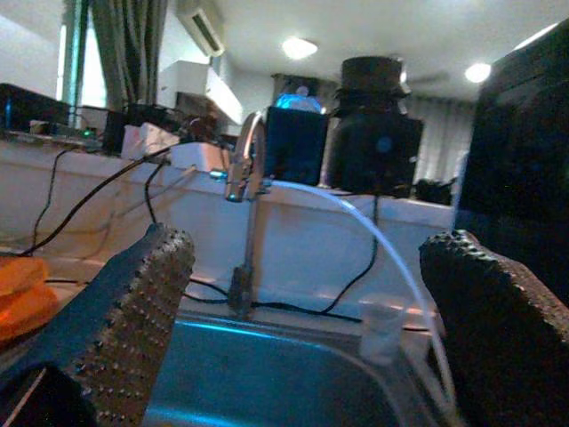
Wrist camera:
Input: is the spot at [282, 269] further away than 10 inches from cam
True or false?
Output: True
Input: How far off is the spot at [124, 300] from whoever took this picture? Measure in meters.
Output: About 0.064 meters.
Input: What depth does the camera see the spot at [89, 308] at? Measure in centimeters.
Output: Maybe 6.2 centimeters.
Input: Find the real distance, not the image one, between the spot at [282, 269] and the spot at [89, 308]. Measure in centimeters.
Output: About 58.2 centimeters, straight-line.
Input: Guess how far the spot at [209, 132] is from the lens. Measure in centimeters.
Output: The camera is 66.0 centimeters from the spot at [209, 132].
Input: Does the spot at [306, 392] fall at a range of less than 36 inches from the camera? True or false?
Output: True
